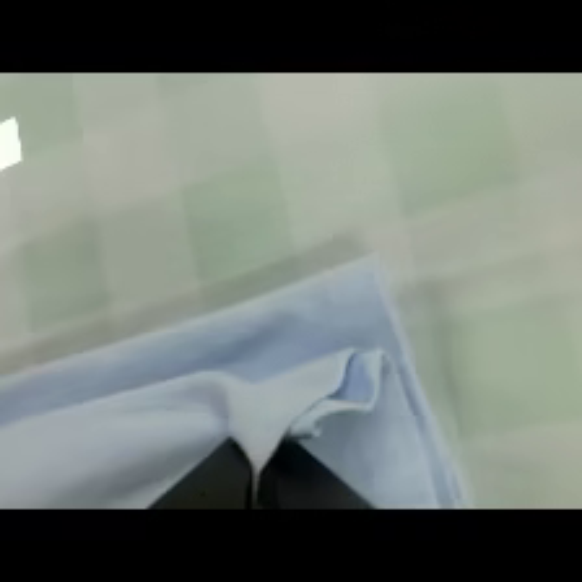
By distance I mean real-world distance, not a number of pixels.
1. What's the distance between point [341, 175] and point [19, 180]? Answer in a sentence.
The estimated distance from point [19, 180] to point [341, 175] is 5.8 inches.
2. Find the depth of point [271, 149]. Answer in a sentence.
In this image, the depth of point [271, 149] is roughly 9.3 inches.
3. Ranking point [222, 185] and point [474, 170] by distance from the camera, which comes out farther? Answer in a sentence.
Depth comparison of point [222, 185] and point [474, 170]: the farther is point [222, 185].
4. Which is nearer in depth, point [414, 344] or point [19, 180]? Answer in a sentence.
Checking point [414, 344] against point [19, 180], the one with less depth is point [414, 344].
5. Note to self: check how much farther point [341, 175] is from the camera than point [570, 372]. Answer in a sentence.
The distance from the camera to point [341, 175] minus the distance to point [570, 372] comes out to 1.3 inches.
